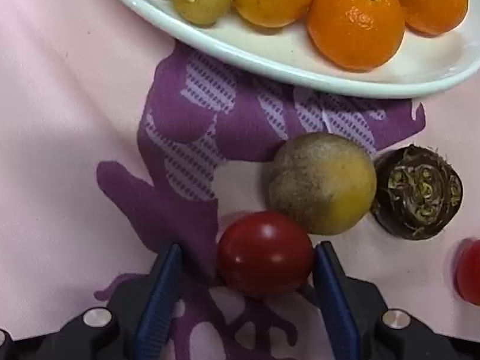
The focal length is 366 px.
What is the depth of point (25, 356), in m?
0.066
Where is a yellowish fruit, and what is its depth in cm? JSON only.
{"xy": [321, 183], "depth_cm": 12.3}
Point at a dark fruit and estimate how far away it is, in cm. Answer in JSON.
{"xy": [418, 192], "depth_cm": 13.7}
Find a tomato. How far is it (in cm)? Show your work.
Pixel: (265, 253)
Edge pixels: (216, 254), (313, 254)
Span in the image = 313 - 216 = 97 px
True span ~ 3.2 cm
Depth = focal length * true span / span in the image = 366 * 3.2 / 97 = 12.1 cm
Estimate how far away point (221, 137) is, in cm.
15.0
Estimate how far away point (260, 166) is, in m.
0.149
